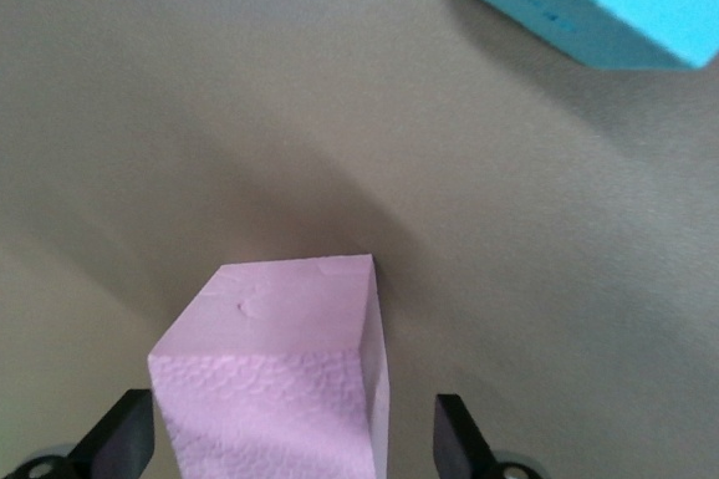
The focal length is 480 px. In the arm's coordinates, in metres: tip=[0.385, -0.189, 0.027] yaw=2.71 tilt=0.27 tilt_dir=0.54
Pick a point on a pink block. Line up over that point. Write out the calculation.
Pink block: at (269, 370)
Where the gripper would land: (294, 417)
Gap right in the picture ≈ 0.002 m
Gap up in the picture ≈ 0.039 m
Picture right, in the arm's axes = (cos(yaw), sin(yaw)) = (cos(2.71), sin(2.71)) = (-0.908, 0.418)
Picture up, in the arm's axes = (-sin(yaw), cos(yaw)) = (-0.418, -0.908)
Move = gap right · picture right + gap up · picture up = 0.002 · (-0.908, 0.418) + 0.039 · (-0.418, -0.908) = (-0.018, -0.035) m
Target = tip + move = (0.385, -0.189) + (-0.018, -0.035) = (0.367, -0.224) m
Length of the move = √((-0.018)² + (-0.035)²) = 0.039 m
Lined up to begin with (within 0.02 m)? 0.039 ≥ 0.02, so no
